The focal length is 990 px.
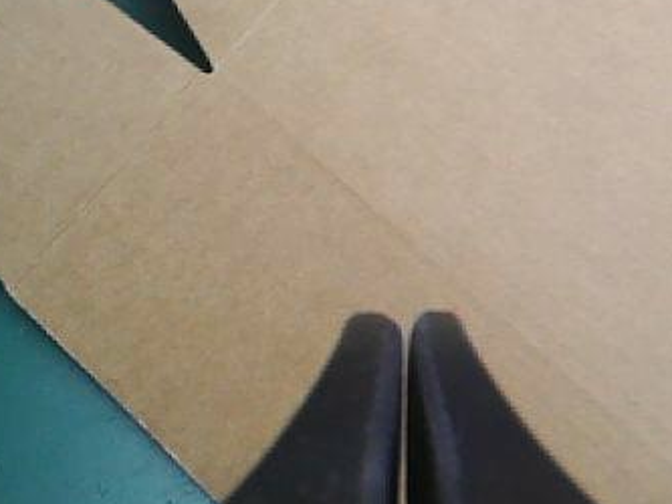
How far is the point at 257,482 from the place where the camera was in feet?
0.280

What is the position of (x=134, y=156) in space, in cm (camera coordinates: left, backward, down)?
(6.8, -33.8, -3.2)

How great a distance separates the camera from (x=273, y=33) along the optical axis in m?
0.339

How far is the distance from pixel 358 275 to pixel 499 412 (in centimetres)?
21.8

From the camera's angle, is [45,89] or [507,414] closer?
[507,414]

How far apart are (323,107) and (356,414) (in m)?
0.240

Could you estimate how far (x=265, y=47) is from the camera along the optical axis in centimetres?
33.8

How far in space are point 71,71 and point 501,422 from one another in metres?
0.285

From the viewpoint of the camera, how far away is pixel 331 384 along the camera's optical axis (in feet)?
0.333

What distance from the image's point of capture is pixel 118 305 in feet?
1.103

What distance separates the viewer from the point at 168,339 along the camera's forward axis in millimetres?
330

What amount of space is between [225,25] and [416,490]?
26.5 centimetres

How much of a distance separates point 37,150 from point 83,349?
0.071 m

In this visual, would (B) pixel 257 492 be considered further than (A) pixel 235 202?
No

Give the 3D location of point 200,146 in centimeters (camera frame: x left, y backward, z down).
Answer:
(4.5, -33.3, -3.5)

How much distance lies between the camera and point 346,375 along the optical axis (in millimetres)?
103

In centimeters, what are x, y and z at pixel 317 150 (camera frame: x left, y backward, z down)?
(0.6, -32.5, -3.3)

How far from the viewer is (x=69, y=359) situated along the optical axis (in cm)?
34.7

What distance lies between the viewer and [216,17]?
346mm

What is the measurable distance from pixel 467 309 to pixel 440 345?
7.73 inches
